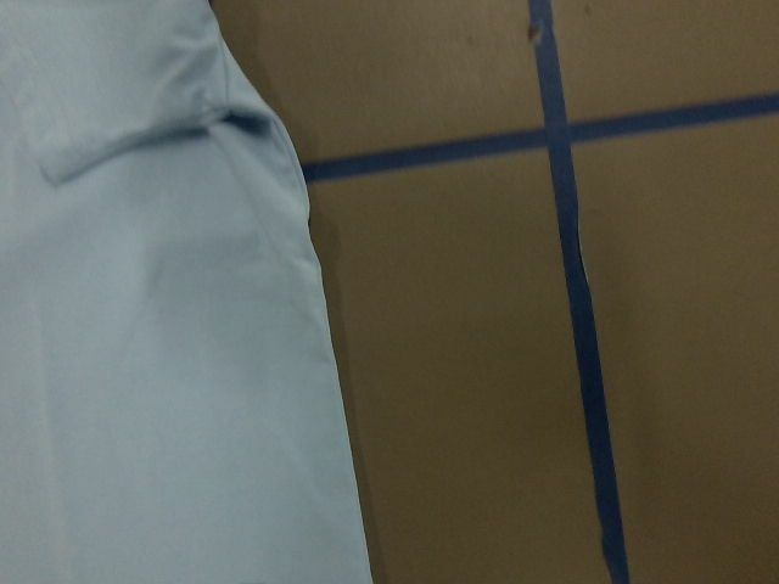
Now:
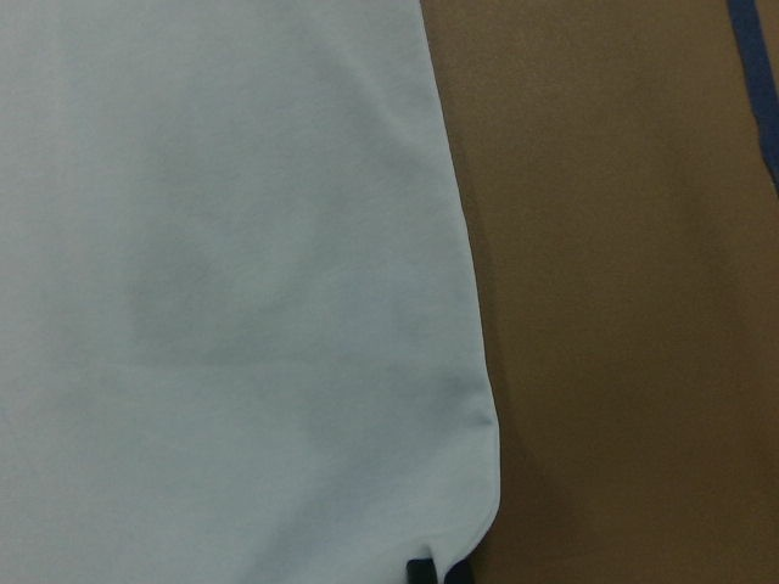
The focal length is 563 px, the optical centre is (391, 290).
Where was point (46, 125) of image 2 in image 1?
[37, 489]
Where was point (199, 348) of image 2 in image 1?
out of view
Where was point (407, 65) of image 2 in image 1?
[328, 456]
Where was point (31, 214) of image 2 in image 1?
[27, 562]
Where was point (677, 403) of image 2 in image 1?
out of view
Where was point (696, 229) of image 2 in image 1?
out of view
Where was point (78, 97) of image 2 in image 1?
[62, 466]
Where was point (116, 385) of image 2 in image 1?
out of view
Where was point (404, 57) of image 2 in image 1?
[326, 449]
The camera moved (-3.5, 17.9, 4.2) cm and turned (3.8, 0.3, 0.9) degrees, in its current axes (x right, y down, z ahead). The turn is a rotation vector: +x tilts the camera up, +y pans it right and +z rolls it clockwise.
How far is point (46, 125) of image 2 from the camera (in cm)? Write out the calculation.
Match in image 1: (37, 489)
Lens distortion: small
With the camera's turn undone = (37, 489) rotated by (-3.8, -0.3, -0.9) degrees = (27, 539)
Parallax in y = 539 - 125 = 414 px
Pixels from centre = 539 - 290 = 249 px
Depth = (focal length * move down - pixels from centre * move ahead) / parallax = (563 * 17.9 - 249 * 4.2) / 414 = (10077.7 - 1045.8) / 414 = 9031.9 / 414 = 21.8 cm
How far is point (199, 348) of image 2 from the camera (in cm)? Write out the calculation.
Match in image 1: out of view, so can't triangulate
Depth by eye ~ 20.8 cm
